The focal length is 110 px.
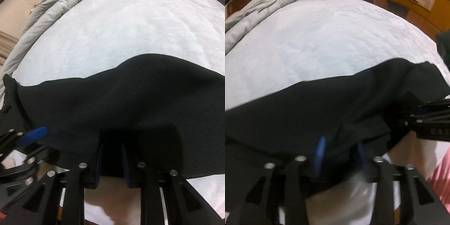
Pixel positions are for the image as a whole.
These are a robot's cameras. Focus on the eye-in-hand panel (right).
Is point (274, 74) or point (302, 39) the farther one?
point (302, 39)

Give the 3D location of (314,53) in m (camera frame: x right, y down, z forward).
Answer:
(-0.063, -0.159, 0.254)

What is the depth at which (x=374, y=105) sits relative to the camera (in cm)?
14.6

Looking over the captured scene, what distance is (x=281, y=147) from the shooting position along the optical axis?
0.132m

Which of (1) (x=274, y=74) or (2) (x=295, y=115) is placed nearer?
(2) (x=295, y=115)

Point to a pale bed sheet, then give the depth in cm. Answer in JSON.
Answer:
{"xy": [321, 43], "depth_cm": 27.5}

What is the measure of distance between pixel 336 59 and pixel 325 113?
0.541 ft

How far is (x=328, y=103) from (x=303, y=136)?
0.192ft

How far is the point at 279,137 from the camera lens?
0.451 ft

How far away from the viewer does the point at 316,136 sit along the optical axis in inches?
5.63

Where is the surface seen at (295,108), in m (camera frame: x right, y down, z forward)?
(-0.062, -0.006, 0.151)

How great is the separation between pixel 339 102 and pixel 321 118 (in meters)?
0.036

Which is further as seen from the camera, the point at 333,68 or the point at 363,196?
the point at 333,68

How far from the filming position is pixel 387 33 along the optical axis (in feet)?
1.029

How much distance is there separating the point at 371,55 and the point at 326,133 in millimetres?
248

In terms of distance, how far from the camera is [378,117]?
0.490 ft

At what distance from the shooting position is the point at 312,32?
305 mm

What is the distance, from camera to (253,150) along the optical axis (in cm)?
12.8
